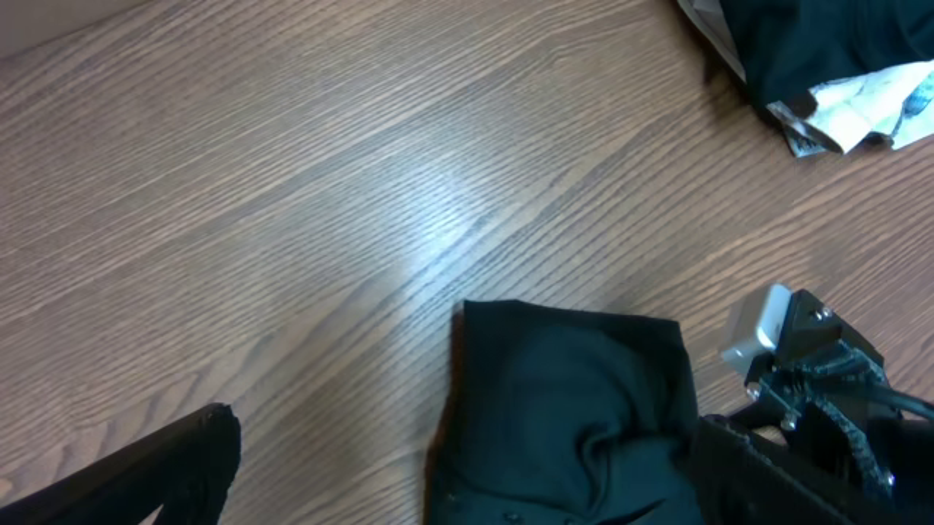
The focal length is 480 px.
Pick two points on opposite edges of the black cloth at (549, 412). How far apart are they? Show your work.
Real size ≈ 16.9 cm
Opposite edges: (453, 412), (696, 412)
Size in the image = 696 − 453 = 243 px
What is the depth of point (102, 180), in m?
0.328
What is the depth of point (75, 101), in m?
0.329
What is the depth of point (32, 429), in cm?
31.1
